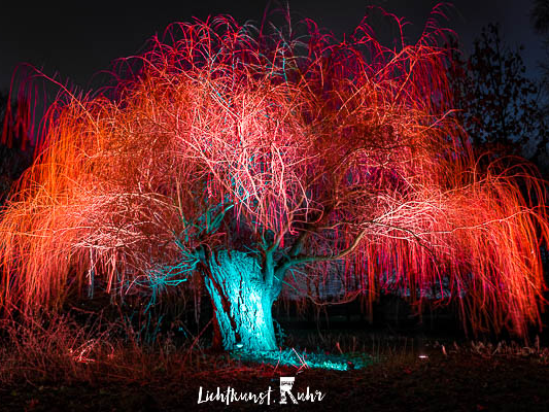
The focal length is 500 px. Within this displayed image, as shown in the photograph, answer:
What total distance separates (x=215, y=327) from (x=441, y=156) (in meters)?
4.59

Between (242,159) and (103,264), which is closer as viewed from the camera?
(242,159)

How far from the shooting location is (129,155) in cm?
724

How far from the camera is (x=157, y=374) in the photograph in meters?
6.21

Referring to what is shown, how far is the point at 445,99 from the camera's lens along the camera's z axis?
766 cm

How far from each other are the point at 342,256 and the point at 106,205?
3968 millimetres

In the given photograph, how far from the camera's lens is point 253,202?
7.94 m

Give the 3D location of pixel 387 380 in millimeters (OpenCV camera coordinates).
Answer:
(1328, 2048, 5935)

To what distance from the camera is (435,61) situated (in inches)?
291

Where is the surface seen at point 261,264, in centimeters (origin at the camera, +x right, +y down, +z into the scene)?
(-23, 101, 874)

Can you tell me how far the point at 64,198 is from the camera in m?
7.64

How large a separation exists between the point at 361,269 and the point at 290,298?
2205 millimetres

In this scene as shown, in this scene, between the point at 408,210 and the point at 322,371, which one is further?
the point at 408,210

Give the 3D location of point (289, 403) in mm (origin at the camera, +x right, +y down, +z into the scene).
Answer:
(150, 1930, 4924)

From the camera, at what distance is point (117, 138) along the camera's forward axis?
7310 millimetres

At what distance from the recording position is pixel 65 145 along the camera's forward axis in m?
7.70

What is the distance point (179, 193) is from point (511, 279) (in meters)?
4.90

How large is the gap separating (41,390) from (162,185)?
142 inches

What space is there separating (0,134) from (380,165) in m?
13.1

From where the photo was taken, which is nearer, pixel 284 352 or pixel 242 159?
pixel 242 159

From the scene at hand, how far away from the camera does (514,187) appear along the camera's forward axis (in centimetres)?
773
